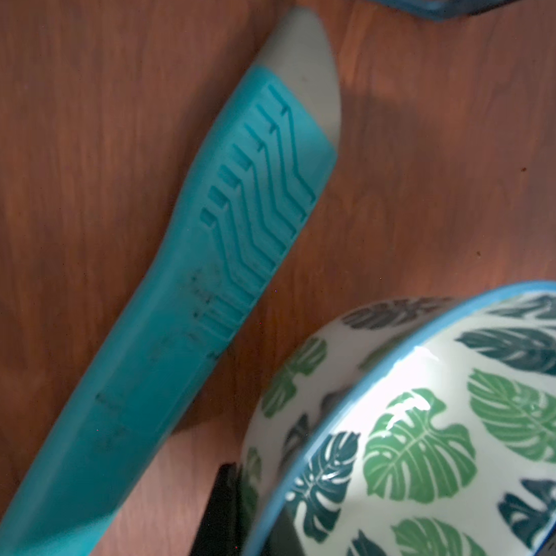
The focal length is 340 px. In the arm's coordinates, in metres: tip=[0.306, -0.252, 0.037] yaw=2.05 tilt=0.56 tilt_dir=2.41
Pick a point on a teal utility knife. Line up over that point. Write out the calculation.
Teal utility knife: at (263, 162)
Going straight down, the gripper lands at: (218, 430)
Offset right in the picture: about 0.007 m
Offset up in the picture: about 0.077 m
Picture right, in the arm's axes = (cos(yaw), sin(yaw)) = (cos(2.05), sin(2.05)) = (-0.461, 0.887)
Picture up, in the arm's axes = (-sin(yaw), cos(yaw)) = (-0.887, -0.461)
Move = offset right * picture right + offset up * picture up = 0.007 * (-0.461, 0.887) + 0.077 * (-0.887, -0.461) = (-0.072, -0.029) m
Target = tip + move = (0.306, -0.252) + (-0.072, -0.029) = (0.234, -0.281) m
Distance to move = sqrt((-0.072)^2 + (-0.029)^2) = 0.078 m
Lined up before the move (within 0.02 m)? 0.078 >= 0.02, so no
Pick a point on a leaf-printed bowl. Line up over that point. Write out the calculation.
Leaf-printed bowl: at (422, 434)
Going straight down, the gripper lands at: (218, 430)
Offset right in the picture: about 0.080 m
Offset up in the picture: about -0.019 m
Picture right, in the arm's axes = (cos(yaw), sin(yaw)) = (cos(2.05), sin(2.05)) = (-0.461, 0.887)
Picture up, in the arm's axes = (-sin(yaw), cos(yaw)) = (-0.887, -0.461)
Move = offset right * picture right + offset up * picture up = 0.080 * (-0.461, 0.887) + (-0.019) * (-0.887, -0.461) = (-0.020, 0.080) m
Target = tip + move = (0.306, -0.252) + (-0.020, 0.080) = (0.286, -0.172) m
Distance to move = sqrt((-0.020)^2 + 0.080^2) = 0.082 m
Lined up before the move (within 0.02 m)? 0.082 >= 0.02, so no
